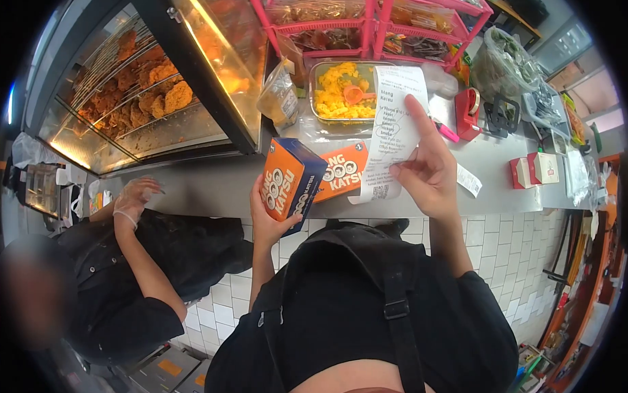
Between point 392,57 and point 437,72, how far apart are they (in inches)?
5.91

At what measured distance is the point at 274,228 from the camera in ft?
1.289

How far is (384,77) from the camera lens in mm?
176

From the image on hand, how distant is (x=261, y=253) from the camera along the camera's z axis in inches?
15.71

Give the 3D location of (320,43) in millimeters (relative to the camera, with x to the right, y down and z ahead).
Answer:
(22, -480, 529)

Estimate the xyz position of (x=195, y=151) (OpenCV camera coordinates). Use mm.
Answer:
(-321, -122, 494)

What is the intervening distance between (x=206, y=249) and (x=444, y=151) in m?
0.692

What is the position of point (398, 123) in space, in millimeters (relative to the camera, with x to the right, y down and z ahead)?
(83, -71, 185)

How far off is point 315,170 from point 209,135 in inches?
12.80

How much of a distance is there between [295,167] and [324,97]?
12.62 inches

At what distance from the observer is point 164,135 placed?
0.501m

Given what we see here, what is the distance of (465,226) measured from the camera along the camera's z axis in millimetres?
1210

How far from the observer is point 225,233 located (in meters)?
0.794

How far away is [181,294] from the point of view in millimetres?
514

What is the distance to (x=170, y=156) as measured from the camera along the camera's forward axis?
50.0cm

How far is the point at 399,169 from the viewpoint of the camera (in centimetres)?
21.5
